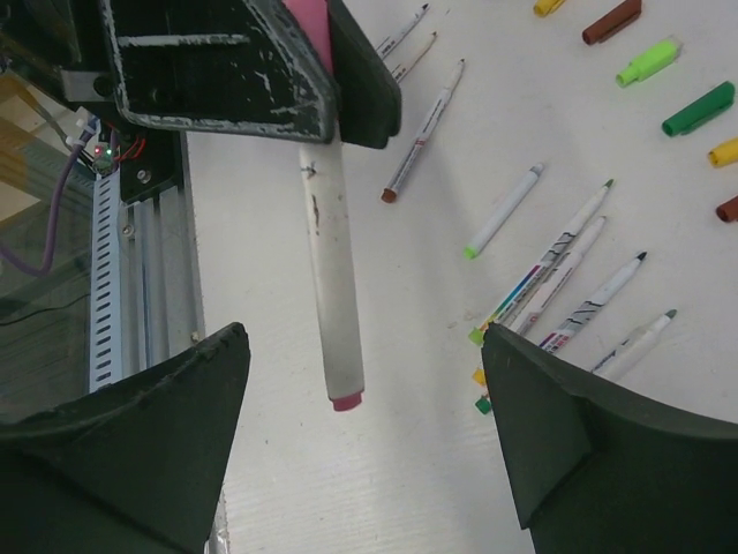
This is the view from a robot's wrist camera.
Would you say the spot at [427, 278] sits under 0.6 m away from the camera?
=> Yes
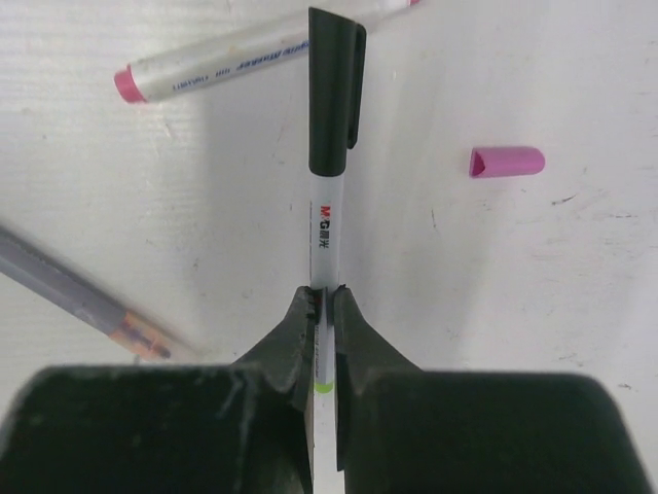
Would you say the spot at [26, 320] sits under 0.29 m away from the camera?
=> Yes
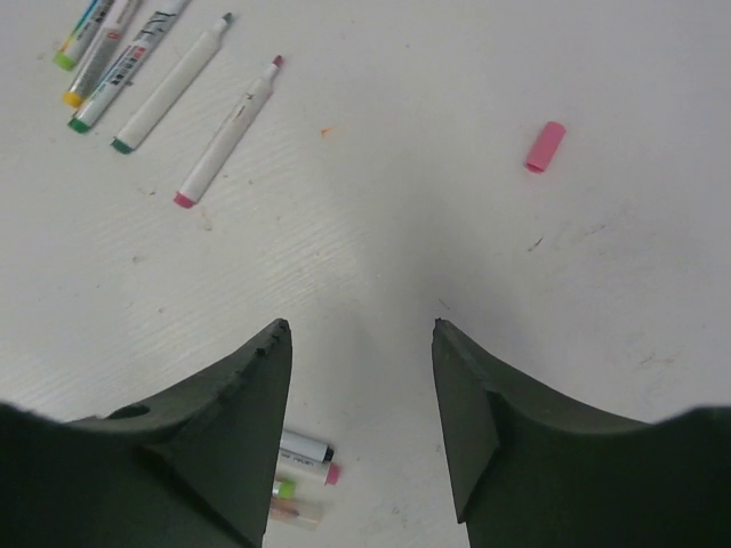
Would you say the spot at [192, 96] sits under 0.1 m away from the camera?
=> No
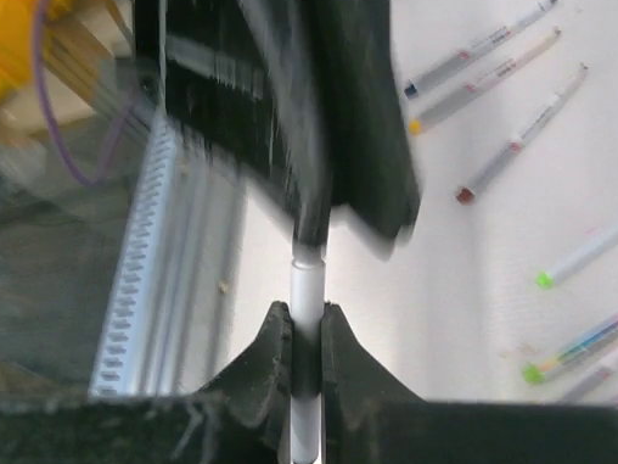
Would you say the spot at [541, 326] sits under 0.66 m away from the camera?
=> Yes
